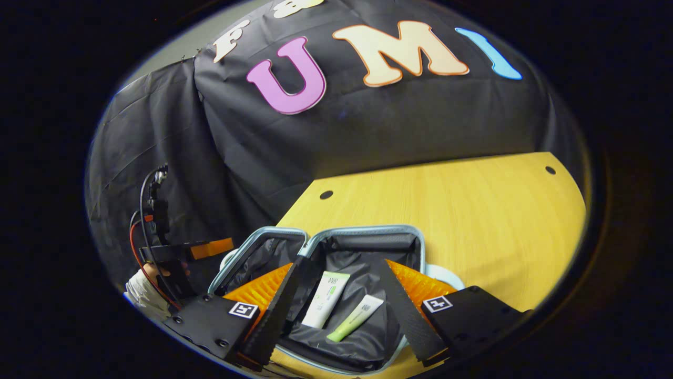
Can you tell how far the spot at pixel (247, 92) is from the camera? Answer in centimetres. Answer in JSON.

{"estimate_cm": 50.0}

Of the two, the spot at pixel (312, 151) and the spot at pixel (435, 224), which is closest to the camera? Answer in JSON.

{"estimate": "spot at pixel (435, 224)"}

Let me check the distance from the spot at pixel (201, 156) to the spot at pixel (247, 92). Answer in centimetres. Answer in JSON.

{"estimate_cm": 41.4}

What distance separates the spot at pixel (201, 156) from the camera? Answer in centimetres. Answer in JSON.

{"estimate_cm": 60.8}

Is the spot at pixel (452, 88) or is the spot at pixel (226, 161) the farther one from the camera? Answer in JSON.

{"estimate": "spot at pixel (226, 161)"}

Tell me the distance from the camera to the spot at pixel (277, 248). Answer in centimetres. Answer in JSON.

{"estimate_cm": 40.3}

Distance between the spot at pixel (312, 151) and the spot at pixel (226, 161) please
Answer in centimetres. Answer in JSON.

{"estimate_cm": 53.0}

